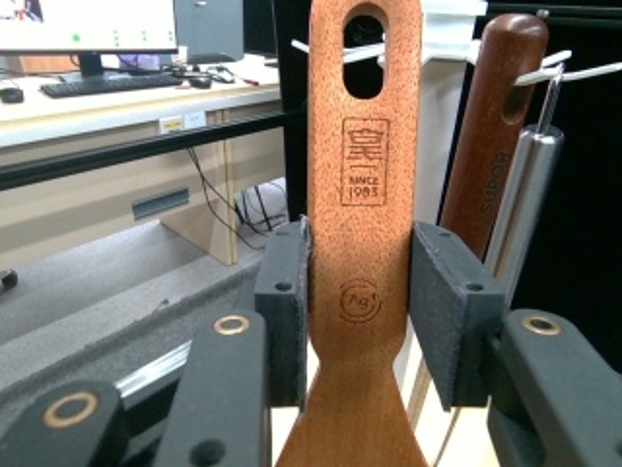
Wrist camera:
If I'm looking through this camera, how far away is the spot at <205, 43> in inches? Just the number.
97.0
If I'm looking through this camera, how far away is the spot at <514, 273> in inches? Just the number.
6.9
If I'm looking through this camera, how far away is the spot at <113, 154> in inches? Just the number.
37.7
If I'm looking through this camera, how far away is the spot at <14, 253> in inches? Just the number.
46.8
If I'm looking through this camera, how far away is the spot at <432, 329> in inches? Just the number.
3.4
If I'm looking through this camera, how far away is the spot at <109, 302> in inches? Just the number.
61.3
